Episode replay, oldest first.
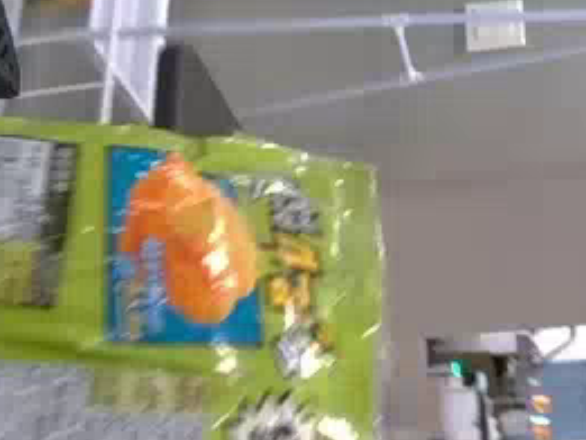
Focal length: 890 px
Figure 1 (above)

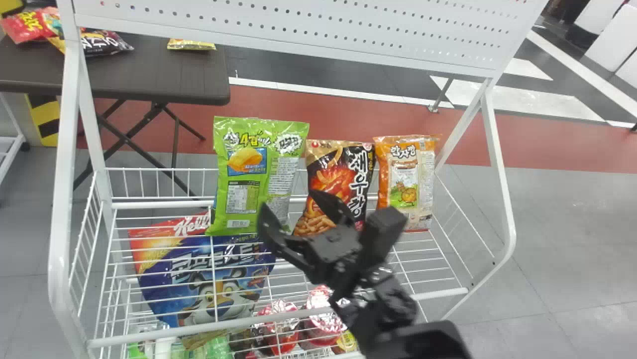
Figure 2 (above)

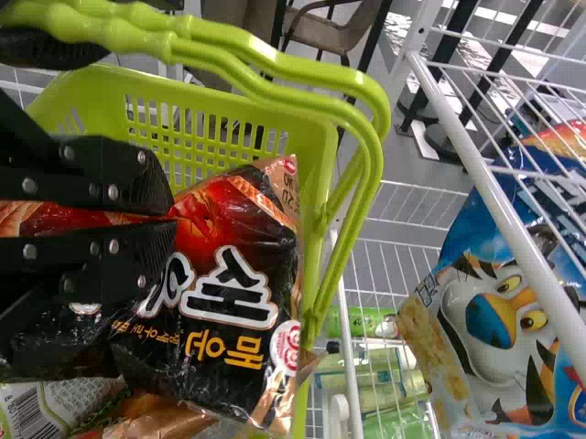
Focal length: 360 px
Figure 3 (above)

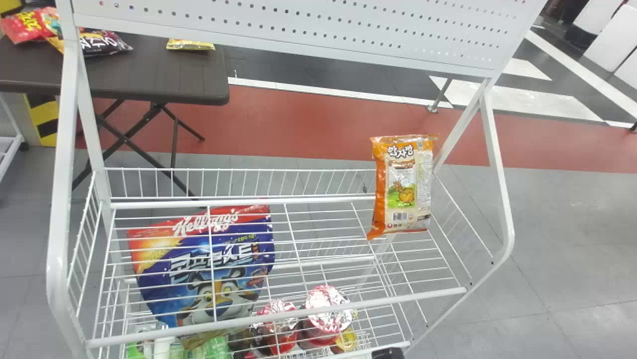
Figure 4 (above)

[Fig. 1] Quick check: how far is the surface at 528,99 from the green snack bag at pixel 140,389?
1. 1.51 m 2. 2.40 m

1.

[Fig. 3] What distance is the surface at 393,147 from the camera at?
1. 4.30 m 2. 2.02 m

2.

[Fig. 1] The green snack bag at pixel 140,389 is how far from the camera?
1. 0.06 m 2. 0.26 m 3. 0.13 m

2.

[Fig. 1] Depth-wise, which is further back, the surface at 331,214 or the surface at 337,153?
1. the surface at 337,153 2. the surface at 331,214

1.

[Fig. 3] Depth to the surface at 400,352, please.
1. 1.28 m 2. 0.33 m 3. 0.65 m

3.

